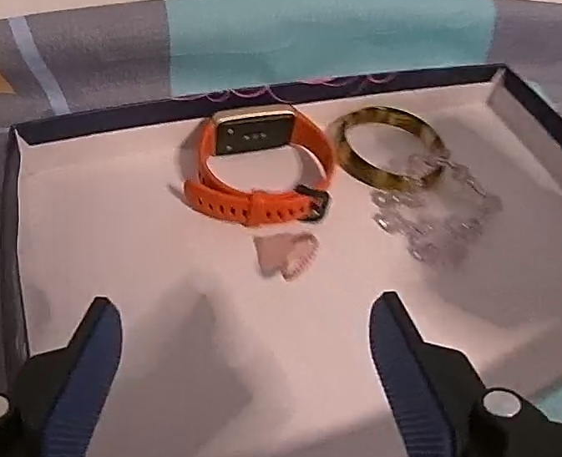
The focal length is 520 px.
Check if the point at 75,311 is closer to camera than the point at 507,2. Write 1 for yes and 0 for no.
1

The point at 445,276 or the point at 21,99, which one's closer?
the point at 445,276

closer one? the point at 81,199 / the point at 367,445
the point at 367,445

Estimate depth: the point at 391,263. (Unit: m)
around 0.225 metres

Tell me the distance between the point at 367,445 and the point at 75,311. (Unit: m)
around 0.121 metres

